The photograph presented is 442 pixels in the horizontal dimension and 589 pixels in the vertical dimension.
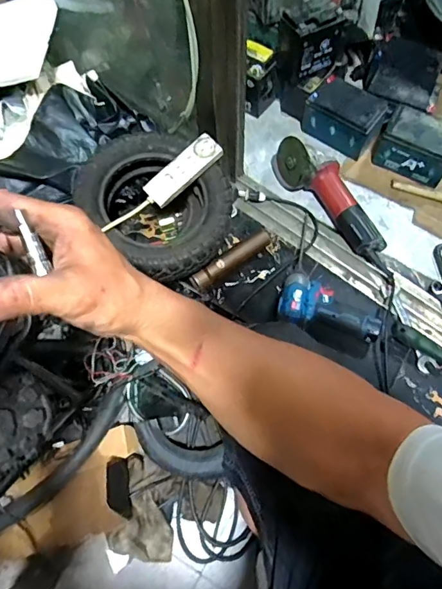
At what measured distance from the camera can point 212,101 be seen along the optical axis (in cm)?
75.4

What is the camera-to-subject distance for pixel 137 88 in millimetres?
927

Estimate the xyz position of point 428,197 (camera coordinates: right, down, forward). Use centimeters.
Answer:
(44.4, -20.6, 93.3)

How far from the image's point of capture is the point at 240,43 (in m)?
0.684

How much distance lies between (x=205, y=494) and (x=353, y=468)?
51.1 centimetres

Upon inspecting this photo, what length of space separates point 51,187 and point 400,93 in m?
0.741

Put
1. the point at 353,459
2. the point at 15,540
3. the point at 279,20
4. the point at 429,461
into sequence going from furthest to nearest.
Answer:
the point at 279,20 → the point at 15,540 → the point at 353,459 → the point at 429,461

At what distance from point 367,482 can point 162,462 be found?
0.478 metres

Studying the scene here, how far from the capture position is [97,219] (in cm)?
75.6

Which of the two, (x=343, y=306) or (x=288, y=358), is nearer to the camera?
(x=288, y=358)

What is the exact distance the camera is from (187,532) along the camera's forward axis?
2.615ft

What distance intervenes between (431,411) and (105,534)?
583mm

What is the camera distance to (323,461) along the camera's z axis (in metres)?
0.371

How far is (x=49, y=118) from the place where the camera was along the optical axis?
81.2cm

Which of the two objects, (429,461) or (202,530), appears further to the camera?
(202,530)

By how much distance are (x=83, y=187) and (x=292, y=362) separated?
0.526 m

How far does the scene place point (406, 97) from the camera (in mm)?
942

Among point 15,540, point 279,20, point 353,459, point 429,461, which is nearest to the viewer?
point 429,461

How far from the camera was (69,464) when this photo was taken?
0.800m

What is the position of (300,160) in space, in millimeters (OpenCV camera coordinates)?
(164, -272, 906)

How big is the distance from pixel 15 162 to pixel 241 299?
0.457 meters

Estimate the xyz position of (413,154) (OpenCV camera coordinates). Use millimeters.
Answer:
(407, -296, 923)

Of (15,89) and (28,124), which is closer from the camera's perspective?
(28,124)
